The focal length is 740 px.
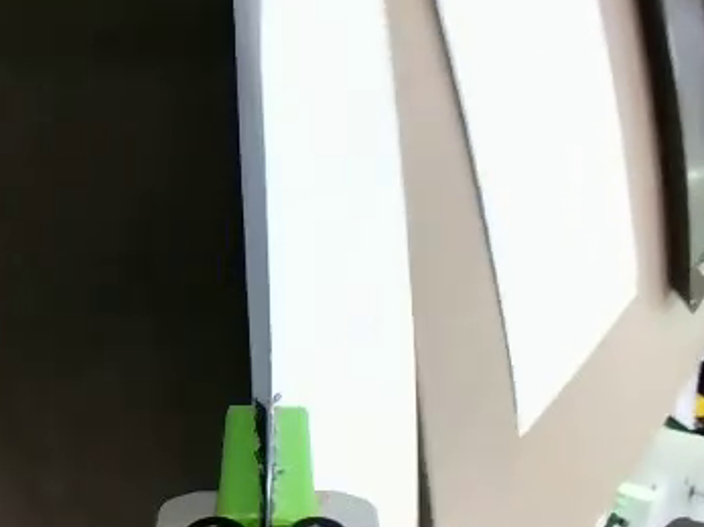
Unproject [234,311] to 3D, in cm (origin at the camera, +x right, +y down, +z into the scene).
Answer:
(-4.4, 1.8, 27.2)

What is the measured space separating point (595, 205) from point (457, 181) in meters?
0.19

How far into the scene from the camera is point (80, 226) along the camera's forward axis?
0.22 m

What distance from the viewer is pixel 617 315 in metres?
0.58

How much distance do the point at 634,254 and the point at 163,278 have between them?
1.535ft

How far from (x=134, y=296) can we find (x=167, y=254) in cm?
1.9

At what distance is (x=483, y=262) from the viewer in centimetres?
40.9

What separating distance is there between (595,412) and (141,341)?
0.43 metres

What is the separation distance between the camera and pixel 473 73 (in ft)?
1.28

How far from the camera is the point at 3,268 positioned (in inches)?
7.97

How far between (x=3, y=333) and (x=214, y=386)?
0.288 feet

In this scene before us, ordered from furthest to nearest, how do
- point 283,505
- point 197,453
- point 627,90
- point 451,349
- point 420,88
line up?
point 627,90
point 451,349
point 420,88
point 197,453
point 283,505

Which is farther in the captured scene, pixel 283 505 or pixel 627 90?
pixel 627 90

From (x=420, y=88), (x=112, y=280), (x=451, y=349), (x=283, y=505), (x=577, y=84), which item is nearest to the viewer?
(x=283, y=505)

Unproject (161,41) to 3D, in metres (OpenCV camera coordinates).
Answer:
(-0.065, -0.077, 0.238)

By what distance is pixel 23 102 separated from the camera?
203 mm

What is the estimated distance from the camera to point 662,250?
2.174 ft

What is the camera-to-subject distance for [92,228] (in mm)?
225

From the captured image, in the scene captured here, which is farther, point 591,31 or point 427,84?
point 591,31

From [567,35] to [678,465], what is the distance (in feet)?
2.13

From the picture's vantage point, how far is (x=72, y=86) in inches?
8.43

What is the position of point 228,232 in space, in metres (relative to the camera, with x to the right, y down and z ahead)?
(-0.045, -0.012, 0.267)

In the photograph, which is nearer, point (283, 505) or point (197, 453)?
point (283, 505)
